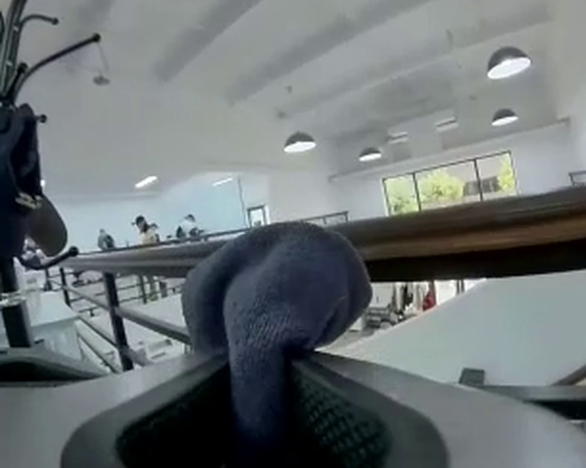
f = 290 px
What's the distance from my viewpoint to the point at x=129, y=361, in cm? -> 108 centimeters
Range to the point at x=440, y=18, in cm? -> 425 centimeters
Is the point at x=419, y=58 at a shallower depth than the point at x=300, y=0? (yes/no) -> No
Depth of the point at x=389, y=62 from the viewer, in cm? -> 564 centimeters
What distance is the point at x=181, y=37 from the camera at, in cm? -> 397 centimeters
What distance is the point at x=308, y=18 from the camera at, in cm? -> 417 centimeters
